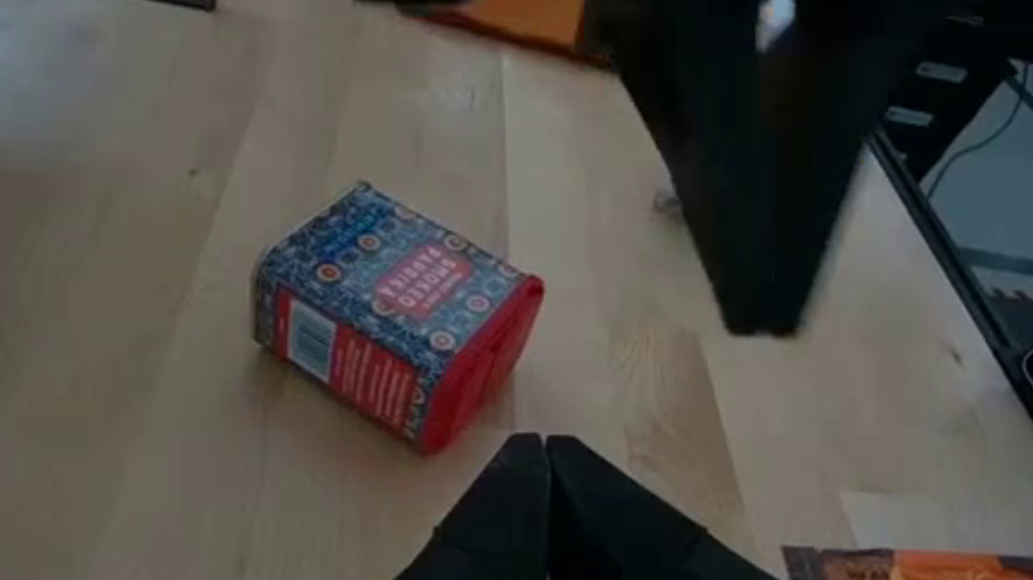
**How far away from the viewer does the red box sit?
A. 24 centimeters
B. 47 centimeters**
A

**How wide do my fingers need to spread to hold the red box?
A. 5 centimeters
B. 16 centimeters
C. 3 centimeters
D. 9 centimeters**
D

